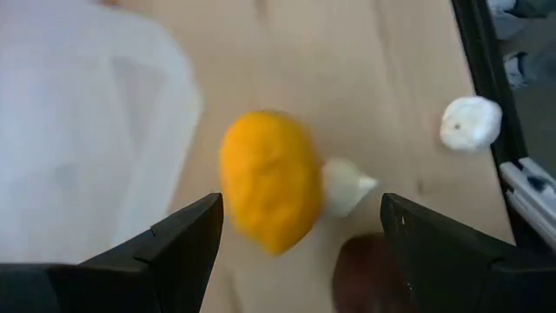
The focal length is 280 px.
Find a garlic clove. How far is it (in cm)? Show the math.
Pixel: (348, 184)
Edge pixels: (325, 210), (356, 166)
Size in pixels = √((356 - 325)² + (210 - 166)²) = 54 px
Physical size ≈ 3.5 cm
Distance = focal length · physical size / size in pixels = 280 · 3.5 / 54 = 18.1 cm
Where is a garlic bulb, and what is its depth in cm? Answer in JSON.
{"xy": [470, 123], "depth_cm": 15.9}
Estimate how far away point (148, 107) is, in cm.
18.6
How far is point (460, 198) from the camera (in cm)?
18.7
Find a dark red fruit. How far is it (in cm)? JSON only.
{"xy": [373, 274], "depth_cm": 14.5}
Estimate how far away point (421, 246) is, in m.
0.08
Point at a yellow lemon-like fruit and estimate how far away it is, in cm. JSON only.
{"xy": [270, 191], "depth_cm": 13.5}
